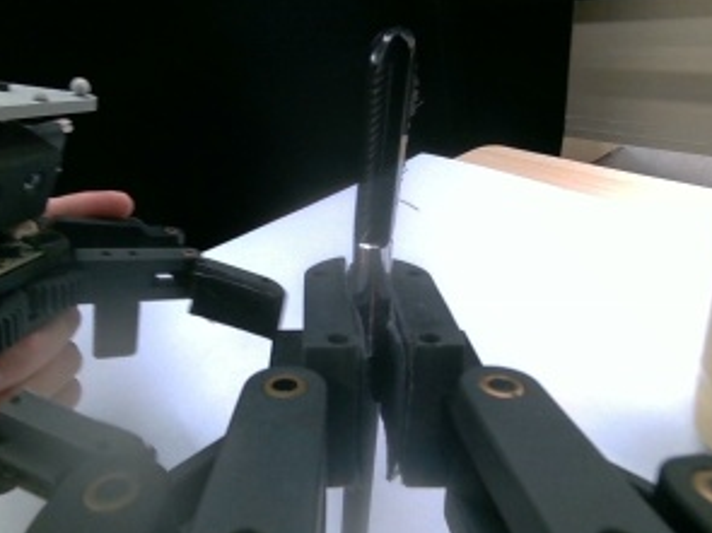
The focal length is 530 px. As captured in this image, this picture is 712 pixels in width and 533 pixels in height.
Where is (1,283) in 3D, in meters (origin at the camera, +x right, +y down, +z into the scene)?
(-0.114, 0.005, 0.159)

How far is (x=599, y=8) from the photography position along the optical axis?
147.4 cm

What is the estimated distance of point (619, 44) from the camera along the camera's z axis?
1.481 meters

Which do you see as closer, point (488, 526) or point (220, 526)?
point (220, 526)

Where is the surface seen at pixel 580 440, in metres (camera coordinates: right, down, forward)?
(0.026, 0.020, 0.063)

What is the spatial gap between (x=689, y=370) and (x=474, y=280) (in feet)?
0.468

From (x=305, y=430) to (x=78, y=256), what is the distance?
162mm

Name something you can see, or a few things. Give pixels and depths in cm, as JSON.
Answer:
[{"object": "thin black wand", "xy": [382, 126], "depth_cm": 8.1}]

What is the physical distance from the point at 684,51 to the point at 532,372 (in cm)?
141.2

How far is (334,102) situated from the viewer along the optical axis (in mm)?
1157

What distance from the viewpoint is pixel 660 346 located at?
30.0 centimetres

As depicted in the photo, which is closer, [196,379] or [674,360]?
[674,360]

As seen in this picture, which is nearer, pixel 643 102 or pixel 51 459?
pixel 51 459

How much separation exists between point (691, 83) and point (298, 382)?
163.3 cm

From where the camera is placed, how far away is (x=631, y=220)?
0.417 meters

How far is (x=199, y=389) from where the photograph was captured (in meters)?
0.338

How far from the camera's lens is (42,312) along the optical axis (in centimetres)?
17.4

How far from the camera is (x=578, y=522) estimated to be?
0.050 meters
